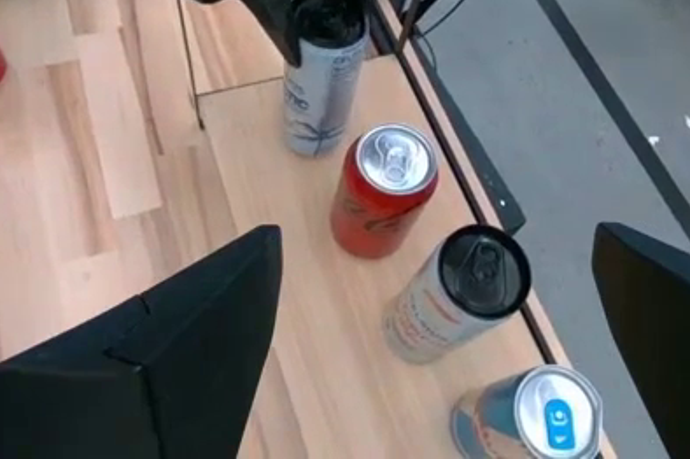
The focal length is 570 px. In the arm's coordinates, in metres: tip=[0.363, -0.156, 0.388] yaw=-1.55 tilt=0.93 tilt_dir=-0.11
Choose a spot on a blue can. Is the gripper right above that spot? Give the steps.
Blue can: at (538, 416)
Going straight down, the gripper lands at: (314, 429)
Gap right in the image ≈ 0.113 m
Gap up in the image ≈ -0.002 m
Image right, in the arm's axes = (cos(yaw), sin(yaw)) = (cos(-1.55), sin(-1.55)) = (0.021, -1.000)
Image up, in the arm's axes = (-sin(yaw), cos(yaw)) = (1.000, 0.021)
Move = gap right · image right + gap up · image up = 0.113 · (0.021, -1.000) + (-0.002) · (1.000, 0.021) = (0.000, -0.113) m
New position = tip + move = (0.363, -0.156) + (0.000, -0.113) = (0.363, -0.269) m
Length of the move = √(0.000² + (-0.113)²) = 0.113 m
Lined up (within 0.02 m)? 0.113 ≥ 0.02, so no
